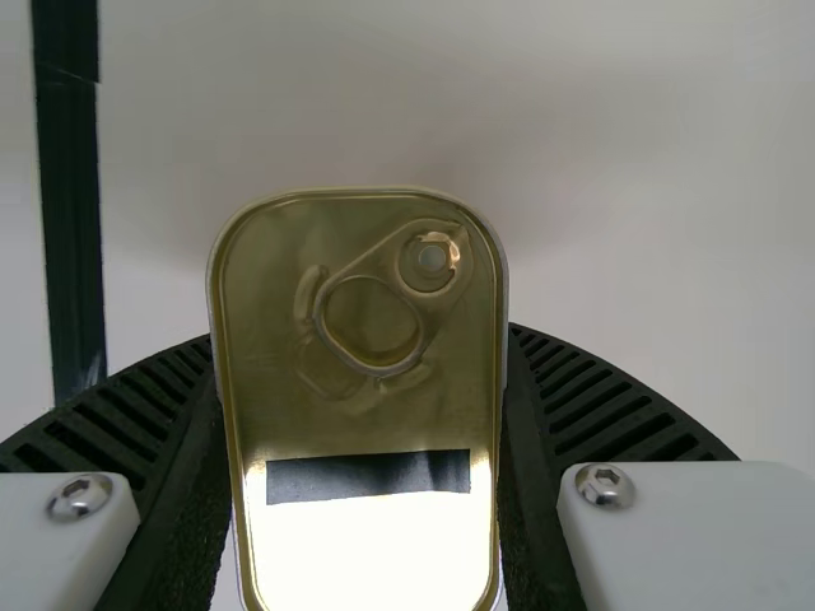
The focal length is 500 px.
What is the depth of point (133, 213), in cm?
16.3
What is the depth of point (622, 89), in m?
0.17
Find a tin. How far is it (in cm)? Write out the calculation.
Position in the image: (363, 407)
Edges: (222, 399), (502, 399)
Apparent size = 502 - 222 = 280 px
True size ≈ 5.1 cm
Depth = focal length × true size / apparent size = 500 × 5.1 / 280 = 9.1 cm
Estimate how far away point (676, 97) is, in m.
0.17
